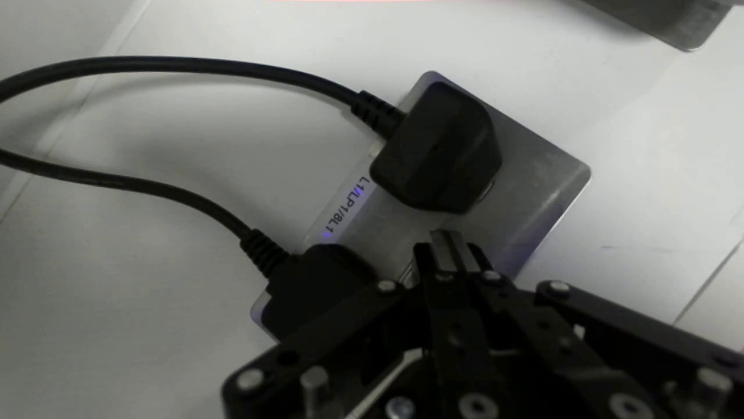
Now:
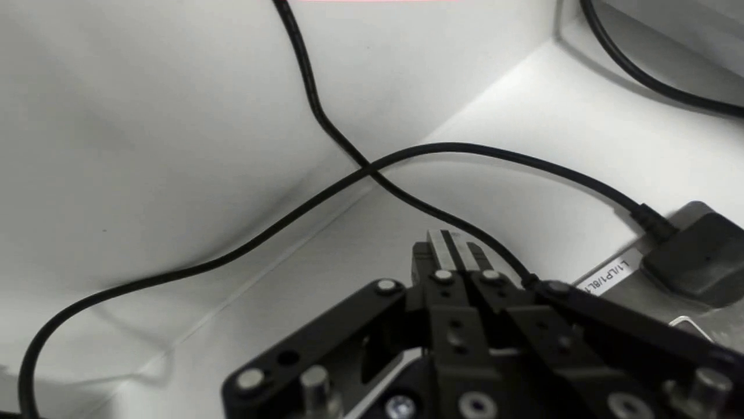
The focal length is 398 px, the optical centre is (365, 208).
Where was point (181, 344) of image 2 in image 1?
out of view
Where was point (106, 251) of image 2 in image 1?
out of view
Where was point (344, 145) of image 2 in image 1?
out of view
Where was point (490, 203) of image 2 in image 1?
[196, 141]
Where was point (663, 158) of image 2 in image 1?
[384, 23]
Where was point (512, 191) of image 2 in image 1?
[219, 116]
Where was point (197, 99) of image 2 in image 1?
out of view
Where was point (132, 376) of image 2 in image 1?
out of view
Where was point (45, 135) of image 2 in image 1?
out of view
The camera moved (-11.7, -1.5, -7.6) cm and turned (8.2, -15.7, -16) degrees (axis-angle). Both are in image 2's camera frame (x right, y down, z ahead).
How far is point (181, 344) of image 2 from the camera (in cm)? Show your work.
In image 1: out of view, so can't triangulate
Depth by eye ≈ 40.8 cm
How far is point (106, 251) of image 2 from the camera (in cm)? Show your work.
In image 1: out of view, so can't triangulate
Depth by eye ≈ 27.7 cm
